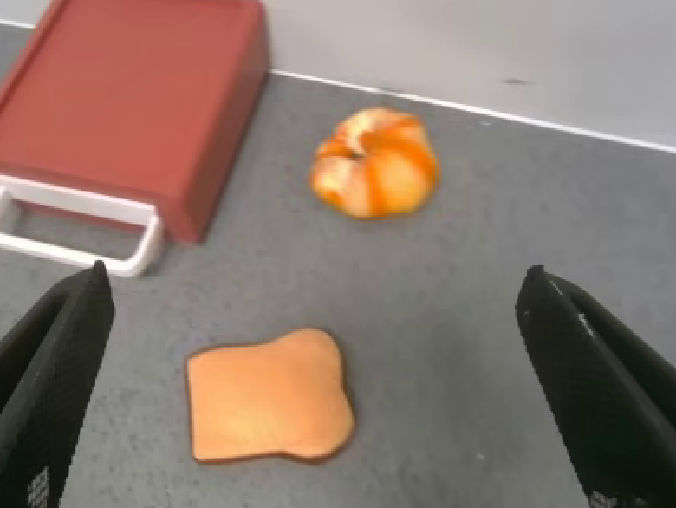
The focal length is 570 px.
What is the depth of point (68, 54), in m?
0.492
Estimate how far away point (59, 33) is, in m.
0.503
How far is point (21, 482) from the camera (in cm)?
7.5
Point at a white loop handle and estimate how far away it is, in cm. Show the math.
Position in the image: (115, 208)
Endpoints: (63, 263), (80, 192)
Size in the image = sqrt((80 - 63)^2 + (263 - 192)^2) = 73 px
True size: about 6.0 cm
Depth = focal length * true size / size in the image = 570 * 6.0 / 73 = 46.8 cm
